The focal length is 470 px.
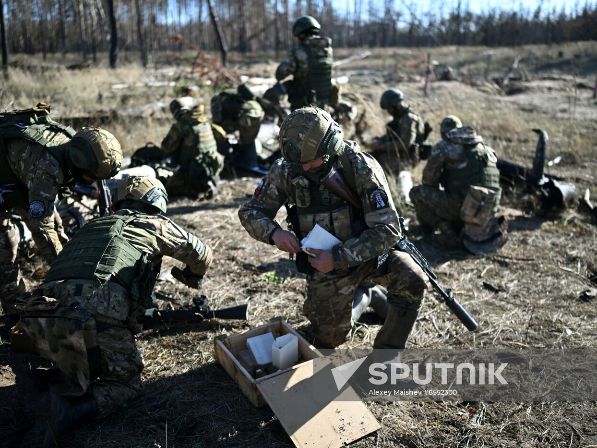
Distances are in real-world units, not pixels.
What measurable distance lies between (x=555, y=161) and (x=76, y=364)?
9.10 m

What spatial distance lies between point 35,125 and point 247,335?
2.42 meters

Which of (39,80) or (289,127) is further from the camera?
(39,80)

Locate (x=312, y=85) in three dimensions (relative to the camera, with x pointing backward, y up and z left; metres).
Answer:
(-8.22, 2.40, -0.24)

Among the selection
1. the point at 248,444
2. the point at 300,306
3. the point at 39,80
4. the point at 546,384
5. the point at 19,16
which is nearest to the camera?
the point at 248,444

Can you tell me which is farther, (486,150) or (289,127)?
(486,150)

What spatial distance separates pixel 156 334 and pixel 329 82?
579 centimetres

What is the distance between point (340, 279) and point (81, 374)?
1803 mm

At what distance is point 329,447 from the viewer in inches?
106

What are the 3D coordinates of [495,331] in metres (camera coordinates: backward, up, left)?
(-4.17, -0.93, -1.71)

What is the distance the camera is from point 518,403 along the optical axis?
127 inches

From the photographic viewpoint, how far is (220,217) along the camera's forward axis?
21.7 feet

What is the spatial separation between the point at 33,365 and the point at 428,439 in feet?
9.17

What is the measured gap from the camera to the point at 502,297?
15.8ft

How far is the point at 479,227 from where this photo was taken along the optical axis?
573 cm

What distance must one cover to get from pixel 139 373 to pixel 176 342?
2.51 feet

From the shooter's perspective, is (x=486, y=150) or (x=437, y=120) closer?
(x=486, y=150)

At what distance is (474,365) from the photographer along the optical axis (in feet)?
12.0

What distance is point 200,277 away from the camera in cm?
371

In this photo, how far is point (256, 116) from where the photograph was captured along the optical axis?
8.21 m

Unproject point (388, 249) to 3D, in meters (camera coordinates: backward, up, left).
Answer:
(-3.32, -0.18, -0.62)

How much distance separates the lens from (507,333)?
414 centimetres

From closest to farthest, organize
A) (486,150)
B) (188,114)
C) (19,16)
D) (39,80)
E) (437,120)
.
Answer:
(486,150) < (188,114) < (437,120) < (39,80) < (19,16)
